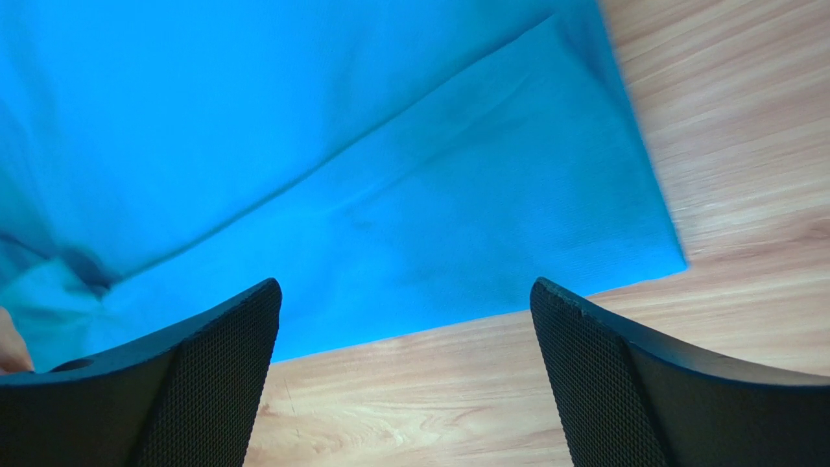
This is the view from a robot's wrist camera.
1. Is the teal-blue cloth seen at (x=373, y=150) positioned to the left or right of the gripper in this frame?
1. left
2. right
1
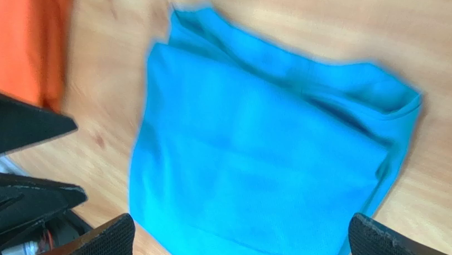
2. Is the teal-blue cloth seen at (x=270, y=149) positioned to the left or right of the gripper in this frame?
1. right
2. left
1
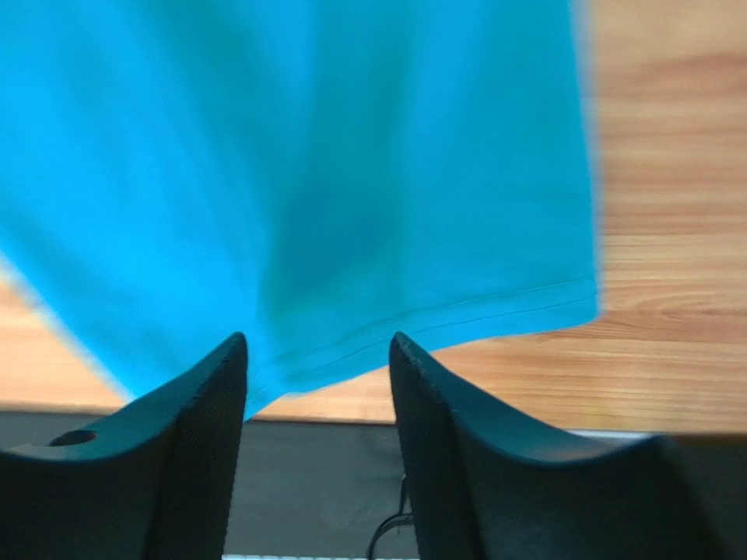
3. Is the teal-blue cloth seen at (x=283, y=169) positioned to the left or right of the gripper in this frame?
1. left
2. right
1
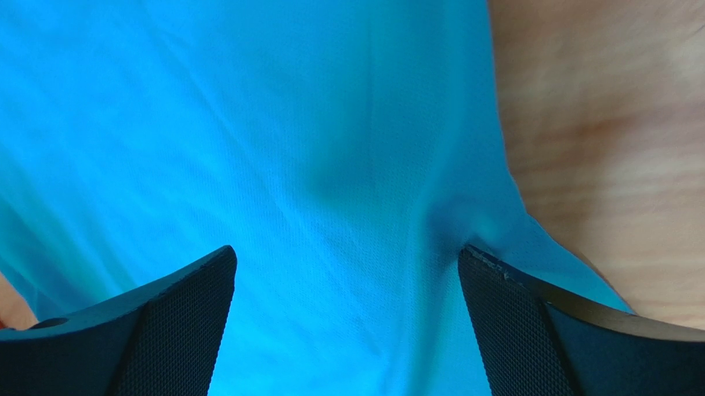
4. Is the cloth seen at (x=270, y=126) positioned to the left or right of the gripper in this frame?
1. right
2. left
2
